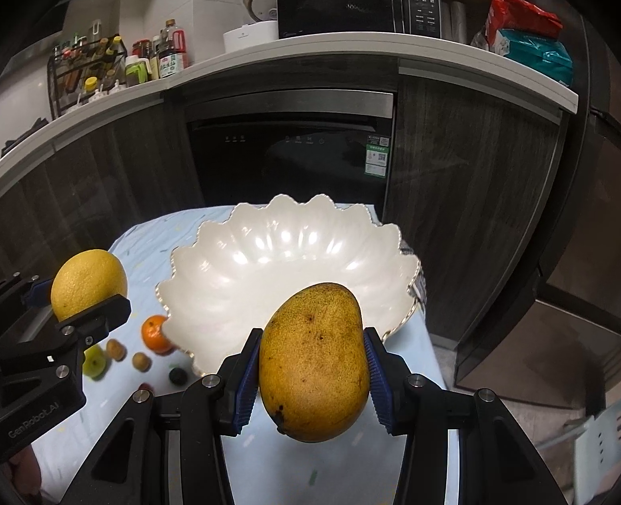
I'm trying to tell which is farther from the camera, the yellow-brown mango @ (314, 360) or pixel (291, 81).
pixel (291, 81)
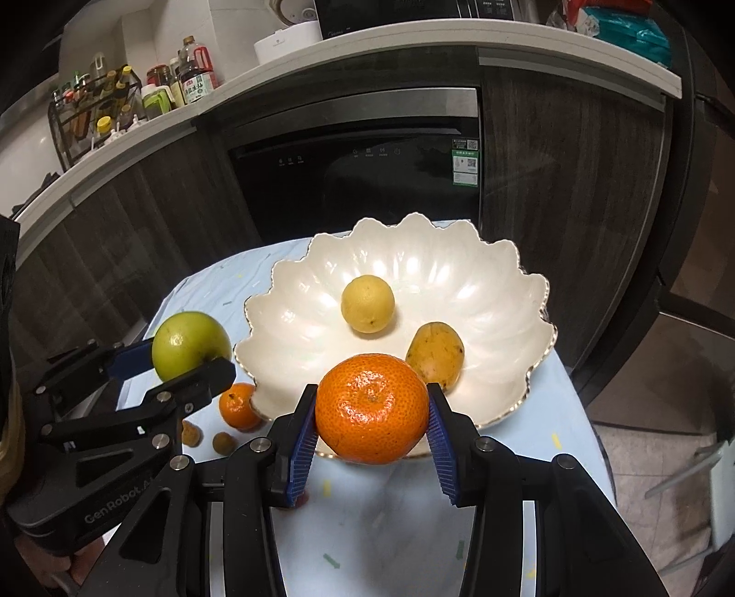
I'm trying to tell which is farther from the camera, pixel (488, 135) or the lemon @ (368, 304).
pixel (488, 135)
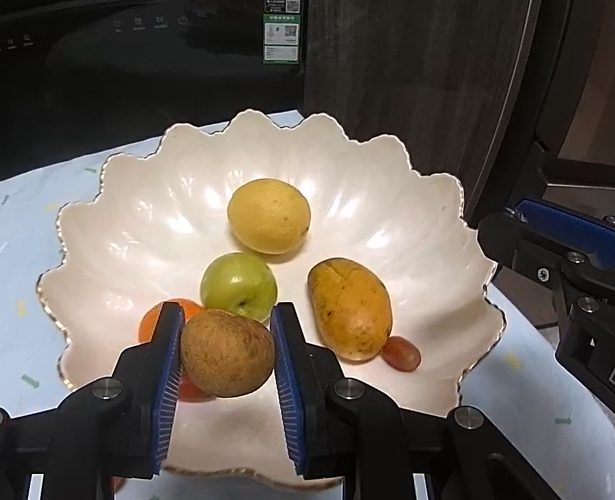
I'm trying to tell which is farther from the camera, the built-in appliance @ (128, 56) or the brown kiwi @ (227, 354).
the built-in appliance
